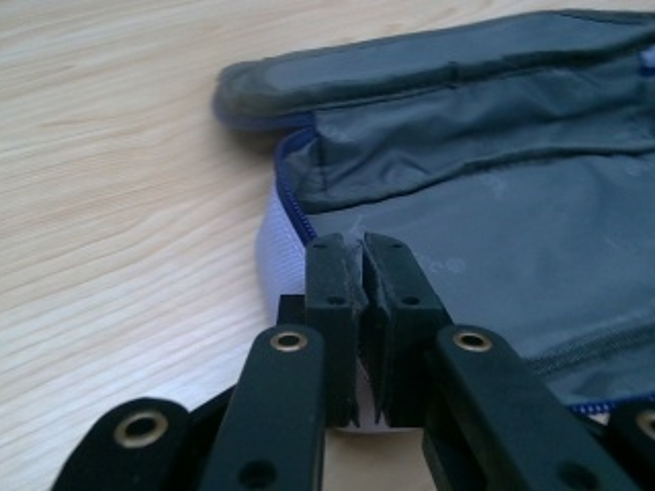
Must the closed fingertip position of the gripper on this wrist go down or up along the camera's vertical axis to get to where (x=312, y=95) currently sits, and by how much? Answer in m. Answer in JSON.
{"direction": "up", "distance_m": 0.073}

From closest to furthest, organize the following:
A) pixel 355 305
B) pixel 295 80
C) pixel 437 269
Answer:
1. pixel 355 305
2. pixel 437 269
3. pixel 295 80

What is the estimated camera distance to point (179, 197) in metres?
0.20

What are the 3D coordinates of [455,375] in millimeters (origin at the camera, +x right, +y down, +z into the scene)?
(19, 19, 66)

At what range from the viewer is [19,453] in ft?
0.43

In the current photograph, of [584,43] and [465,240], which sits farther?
[584,43]

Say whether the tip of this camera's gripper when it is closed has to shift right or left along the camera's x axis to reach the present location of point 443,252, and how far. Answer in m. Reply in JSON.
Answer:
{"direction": "right", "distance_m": 0.041}

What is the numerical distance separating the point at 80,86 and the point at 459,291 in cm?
23.9

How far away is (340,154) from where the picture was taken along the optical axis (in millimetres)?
196

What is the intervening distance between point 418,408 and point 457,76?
169 millimetres

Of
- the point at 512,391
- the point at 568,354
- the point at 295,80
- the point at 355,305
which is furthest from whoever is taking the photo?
the point at 295,80

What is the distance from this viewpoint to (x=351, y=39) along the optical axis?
0.936 ft

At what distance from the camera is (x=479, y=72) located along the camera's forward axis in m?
0.21

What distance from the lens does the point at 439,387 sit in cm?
7.4

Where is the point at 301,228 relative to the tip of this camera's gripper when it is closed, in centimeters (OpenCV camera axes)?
(-1.4, -1.4, 4.1)

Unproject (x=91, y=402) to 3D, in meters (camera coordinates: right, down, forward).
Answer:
(-0.077, 0.051, 0.140)

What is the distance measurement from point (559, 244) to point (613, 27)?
0.13m

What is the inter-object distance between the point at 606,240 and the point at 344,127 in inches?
4.58

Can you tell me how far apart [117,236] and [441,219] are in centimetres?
13.6

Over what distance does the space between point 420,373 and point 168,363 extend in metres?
0.10

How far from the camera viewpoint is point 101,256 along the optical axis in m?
0.18

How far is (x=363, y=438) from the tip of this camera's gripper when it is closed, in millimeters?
55

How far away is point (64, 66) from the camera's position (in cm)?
26.9

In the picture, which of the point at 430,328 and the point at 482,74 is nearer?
the point at 430,328

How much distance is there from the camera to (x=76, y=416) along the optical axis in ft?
0.45

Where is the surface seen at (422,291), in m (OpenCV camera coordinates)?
(0.018, 0.009, 0.085)

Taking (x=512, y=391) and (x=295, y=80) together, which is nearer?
(x=512, y=391)
